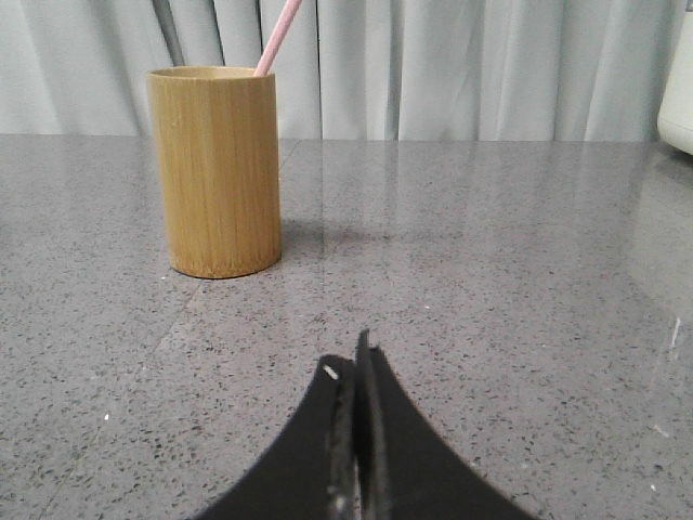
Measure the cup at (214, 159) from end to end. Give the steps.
True size: about 15.0 cm
Opposite edges: (210, 66), (220, 277)
Apparent size = sqrt((220 - 210)^2 + (277 - 66)^2) = 211 px
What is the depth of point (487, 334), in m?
0.300
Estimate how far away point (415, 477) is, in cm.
6.9
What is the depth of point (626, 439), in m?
0.225
